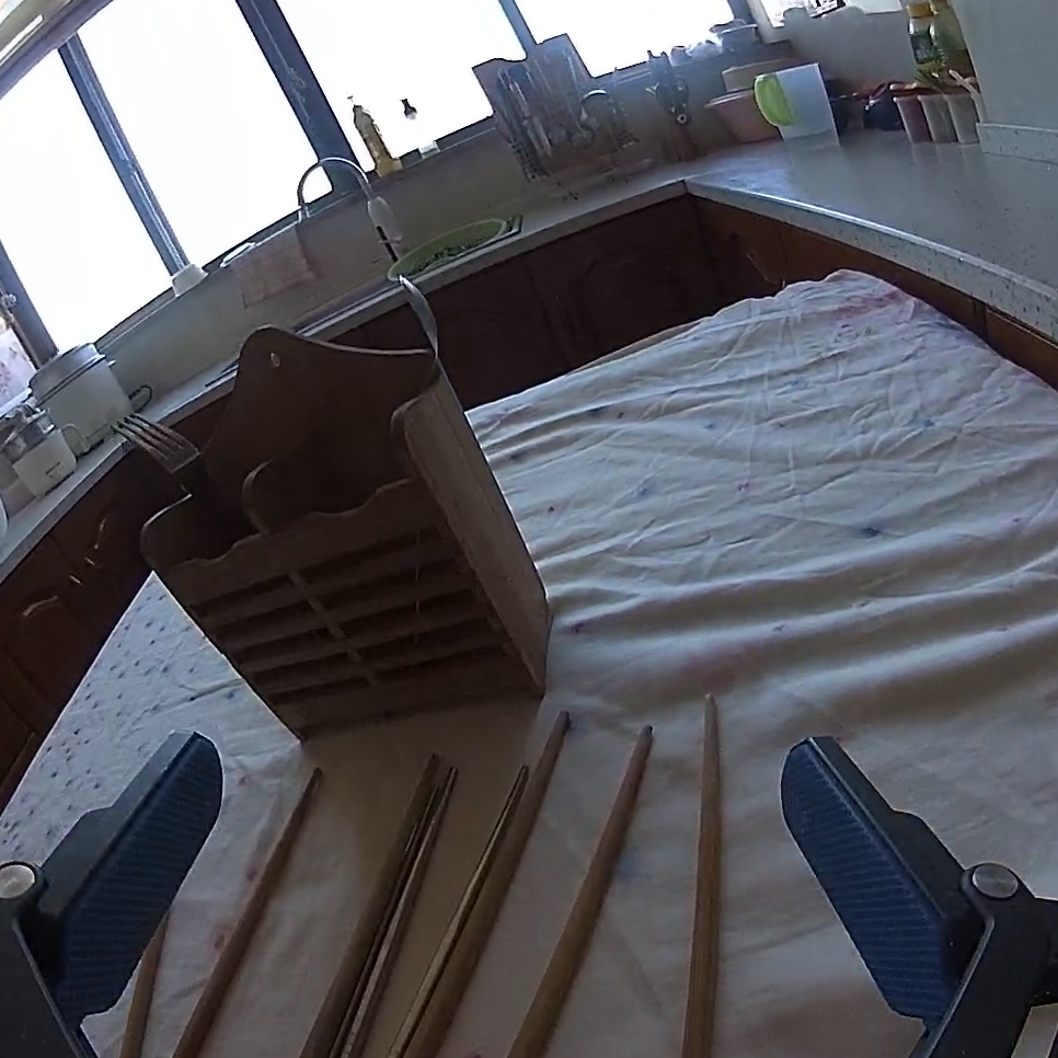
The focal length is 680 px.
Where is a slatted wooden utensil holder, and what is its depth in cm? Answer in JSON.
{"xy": [346, 549], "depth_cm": 25.9}
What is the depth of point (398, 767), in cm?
29.1
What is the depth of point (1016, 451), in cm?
26.6
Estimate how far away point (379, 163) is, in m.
1.599
